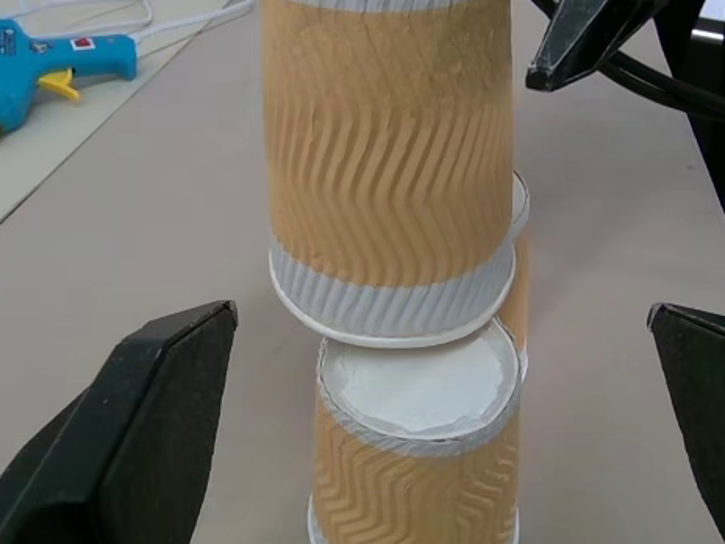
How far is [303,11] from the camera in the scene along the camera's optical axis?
0.110 metres

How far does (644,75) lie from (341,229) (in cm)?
17.8

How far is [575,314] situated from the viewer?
0.273 meters

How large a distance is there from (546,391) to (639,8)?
6.47 inches

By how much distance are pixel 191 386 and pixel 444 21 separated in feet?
0.243

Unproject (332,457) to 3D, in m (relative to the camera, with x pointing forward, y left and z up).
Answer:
(0.154, 0.008, -0.046)

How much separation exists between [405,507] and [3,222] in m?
0.291

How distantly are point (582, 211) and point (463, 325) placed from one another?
0.705 feet

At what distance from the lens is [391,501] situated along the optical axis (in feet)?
0.489

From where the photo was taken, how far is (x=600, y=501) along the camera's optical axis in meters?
0.204

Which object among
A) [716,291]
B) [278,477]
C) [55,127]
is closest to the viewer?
[278,477]

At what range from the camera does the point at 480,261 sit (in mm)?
140

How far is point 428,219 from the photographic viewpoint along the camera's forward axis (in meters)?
0.127

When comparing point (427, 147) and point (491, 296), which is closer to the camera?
point (427, 147)

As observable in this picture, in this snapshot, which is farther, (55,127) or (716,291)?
(55,127)

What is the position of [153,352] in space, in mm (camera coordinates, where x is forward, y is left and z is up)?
(75, 25, -10)

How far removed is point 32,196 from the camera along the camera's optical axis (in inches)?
14.07

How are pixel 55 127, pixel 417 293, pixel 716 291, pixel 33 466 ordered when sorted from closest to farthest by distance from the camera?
pixel 33 466, pixel 417 293, pixel 716 291, pixel 55 127

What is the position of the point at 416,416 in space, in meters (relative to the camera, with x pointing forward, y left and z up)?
(0.141, -0.012, -0.033)

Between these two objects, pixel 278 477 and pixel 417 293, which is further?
pixel 278 477

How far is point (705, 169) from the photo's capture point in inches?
14.11

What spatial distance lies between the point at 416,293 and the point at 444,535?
0.219 ft

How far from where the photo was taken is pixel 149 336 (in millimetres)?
79
